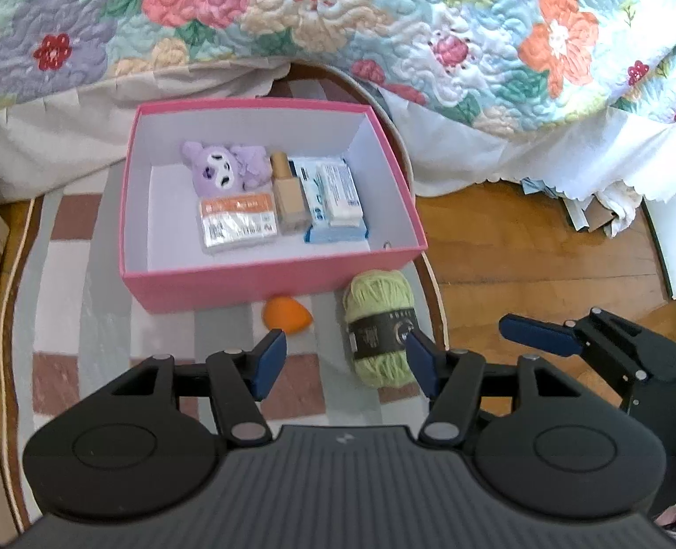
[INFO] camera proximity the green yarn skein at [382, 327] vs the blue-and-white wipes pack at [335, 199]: The green yarn skein.
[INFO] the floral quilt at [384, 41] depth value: 0.28 m.
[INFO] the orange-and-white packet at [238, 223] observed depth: 0.33 m.
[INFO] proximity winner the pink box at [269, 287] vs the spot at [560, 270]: The pink box at [269, 287].
